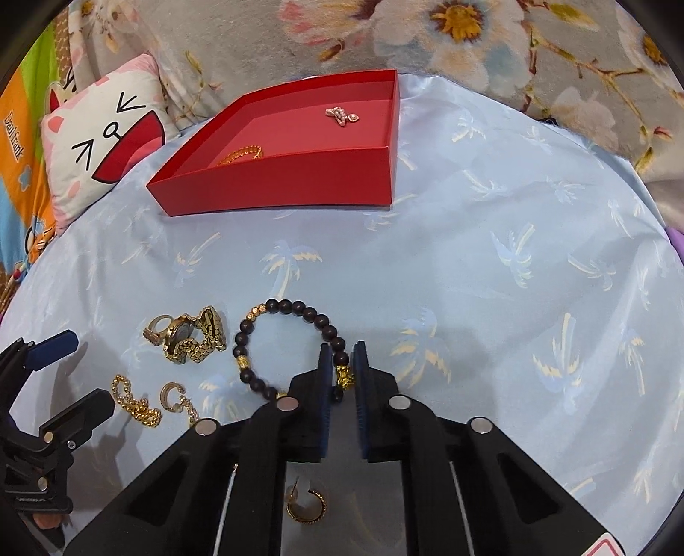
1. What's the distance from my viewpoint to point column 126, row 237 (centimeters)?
Approximately 23.3 centimeters.
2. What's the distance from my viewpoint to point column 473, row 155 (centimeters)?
Approximately 21.5 centimeters.
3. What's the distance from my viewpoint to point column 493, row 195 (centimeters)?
Approximately 18.7 centimeters.
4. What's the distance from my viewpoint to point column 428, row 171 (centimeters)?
Approximately 21.5 centimeters.
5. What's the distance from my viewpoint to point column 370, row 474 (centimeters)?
Approximately 9.2 centimeters.
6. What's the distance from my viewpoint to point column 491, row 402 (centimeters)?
Approximately 10.2 centimeters.
